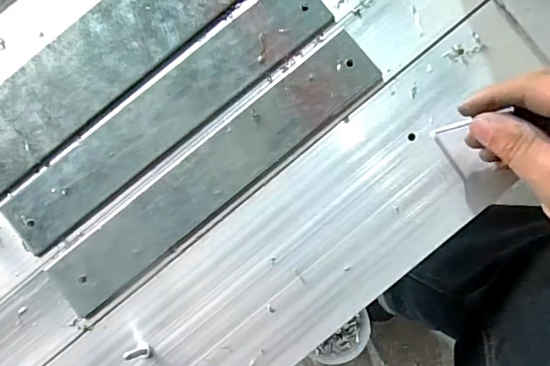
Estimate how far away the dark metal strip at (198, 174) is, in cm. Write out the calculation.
Edge pixels: (64, 299), (366, 54)
Actual size ~ 25.0 cm
Size in the image = sqrt((366 - 64)**2 + (299 - 54)**2) = 389 px
Focal length ~ 480 px
Distance from the camera = focal length * actual size / size in the image = 480 * 25.0 / 389 = 30.8 cm
